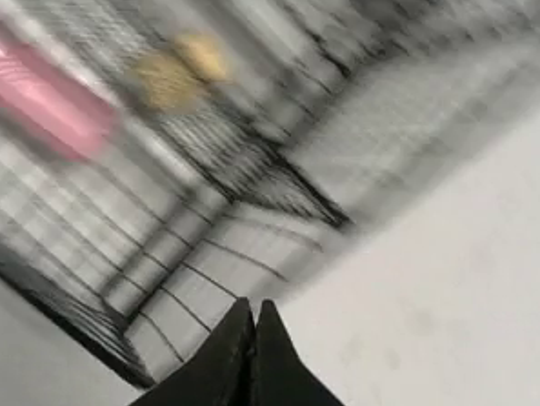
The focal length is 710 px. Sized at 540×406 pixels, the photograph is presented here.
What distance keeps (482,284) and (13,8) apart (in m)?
0.267

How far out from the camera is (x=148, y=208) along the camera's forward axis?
1.057ft

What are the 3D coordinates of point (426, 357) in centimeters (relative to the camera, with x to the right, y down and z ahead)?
(8.3, 8.2, 37.4)

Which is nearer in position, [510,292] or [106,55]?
[106,55]

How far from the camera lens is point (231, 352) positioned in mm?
111

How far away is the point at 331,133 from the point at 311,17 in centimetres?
7.3

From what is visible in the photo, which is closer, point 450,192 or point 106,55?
point 106,55

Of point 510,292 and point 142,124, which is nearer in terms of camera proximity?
point 142,124

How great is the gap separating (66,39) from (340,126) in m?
0.122

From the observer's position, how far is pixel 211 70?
0.284 m

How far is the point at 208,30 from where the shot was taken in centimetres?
32.4

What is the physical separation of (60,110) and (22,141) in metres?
0.021

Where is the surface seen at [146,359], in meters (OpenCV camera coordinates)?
(-0.043, 0.054, 0.246)

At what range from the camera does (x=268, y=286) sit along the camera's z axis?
214 millimetres

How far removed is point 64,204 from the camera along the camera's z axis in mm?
312

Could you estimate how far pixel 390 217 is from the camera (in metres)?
0.363

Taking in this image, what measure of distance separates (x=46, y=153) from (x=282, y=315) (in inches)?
5.25

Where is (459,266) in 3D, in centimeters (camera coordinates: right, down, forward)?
(10.1, 3.4, 37.7)

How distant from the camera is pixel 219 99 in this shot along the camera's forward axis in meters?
0.328

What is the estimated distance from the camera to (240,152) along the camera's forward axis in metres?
0.332

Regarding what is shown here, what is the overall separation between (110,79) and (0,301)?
0.107m
